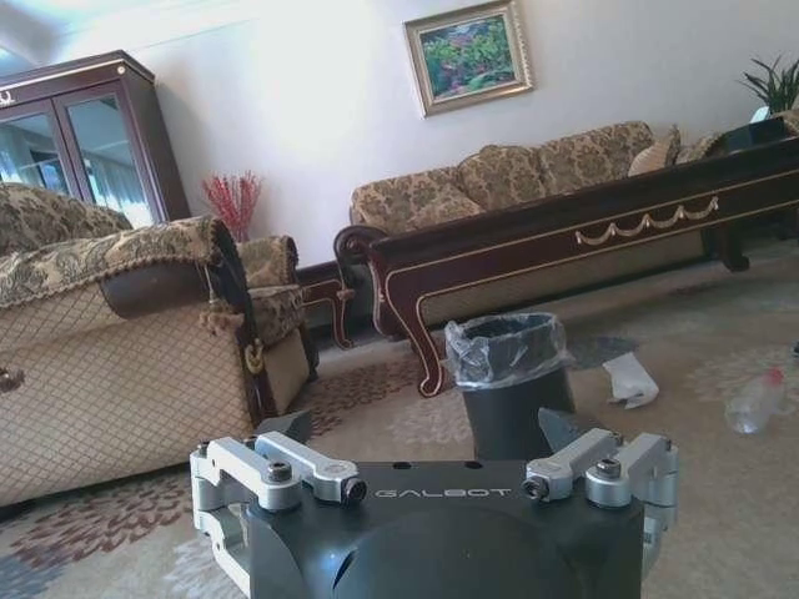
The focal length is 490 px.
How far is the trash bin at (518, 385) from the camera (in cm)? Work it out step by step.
Actual size ≈ 19.6 cm
Opposite edges: (461, 393), (567, 380)
Size in pixels = √((567 − 461)² + (393 − 380)²) = 107 px
Distance = focal length × actual size ÷ size in pixels = 490 × 19.6 ÷ 107 = 89.8 cm
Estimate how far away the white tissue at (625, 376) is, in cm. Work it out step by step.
Actual size ≈ 11.7 cm
Opposite edges: (617, 357), (639, 406)
Size in pixels = √((639 − 617)² + (406 − 357)²) = 54 px
Distance = focal length × actual size ÷ size in pixels = 490 × 11.7 ÷ 54 = 106.2 cm
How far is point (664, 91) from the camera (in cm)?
344.0
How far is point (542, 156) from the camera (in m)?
3.21
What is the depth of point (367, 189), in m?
3.19
